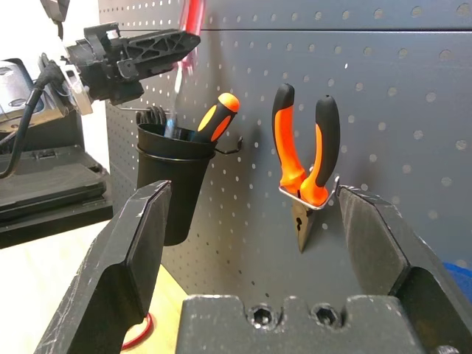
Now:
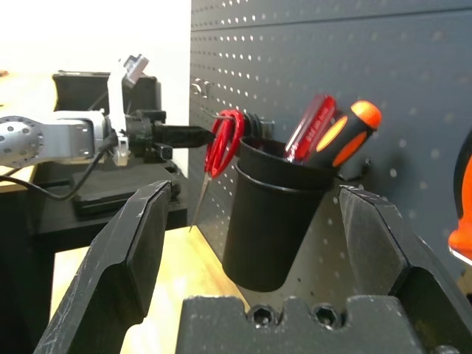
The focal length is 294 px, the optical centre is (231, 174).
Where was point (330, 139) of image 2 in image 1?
[207, 122]
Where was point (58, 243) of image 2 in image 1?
out of view
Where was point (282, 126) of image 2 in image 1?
[182, 116]
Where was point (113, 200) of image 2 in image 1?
[29, 204]
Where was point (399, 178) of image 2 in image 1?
[259, 148]
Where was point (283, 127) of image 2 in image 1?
[184, 118]
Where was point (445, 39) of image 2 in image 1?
[274, 51]
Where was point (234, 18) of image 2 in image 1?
[138, 24]
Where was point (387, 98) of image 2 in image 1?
[248, 91]
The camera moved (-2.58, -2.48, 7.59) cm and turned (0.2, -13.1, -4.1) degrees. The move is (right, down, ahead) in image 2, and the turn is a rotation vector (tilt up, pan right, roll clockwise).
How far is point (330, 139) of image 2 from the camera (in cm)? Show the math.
In image 1: (207, 122)
Lens distortion: small
Corrected for the turn = (207, 122) rotated by (-0.2, 13.1, 4.1) degrees = (278, 123)
Disparity in x = 278 − 330 = -52 px
Pixels from centre = 278 − 231 = 47 px
Depth = (focal length × move right − pixels from centre × move ahead) ÷ disparity = (294 × (-2.58) − 47 × 7.59) ÷ (-52) = (-758.52 − 356.73) ÷ (-52) = -1115.25 ÷ (-52) = 21.4 cm
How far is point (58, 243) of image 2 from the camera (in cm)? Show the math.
In image 1: out of view, so can't triangulate
Estimated depth ≈ 81.6 cm
